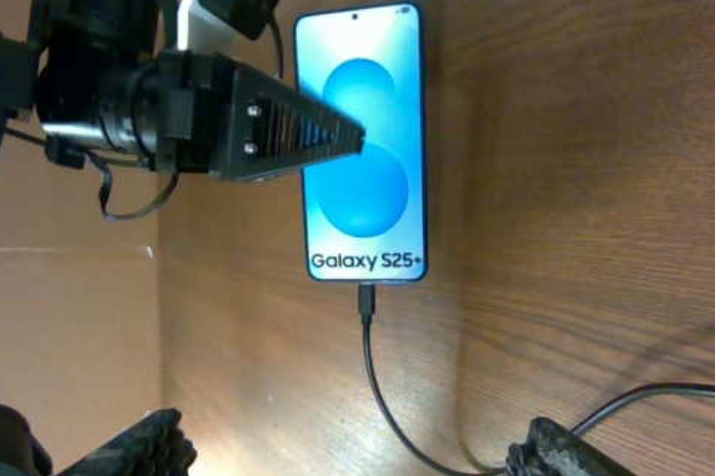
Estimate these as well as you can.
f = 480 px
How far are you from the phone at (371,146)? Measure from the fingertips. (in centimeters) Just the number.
20.0

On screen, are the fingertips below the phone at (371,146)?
yes

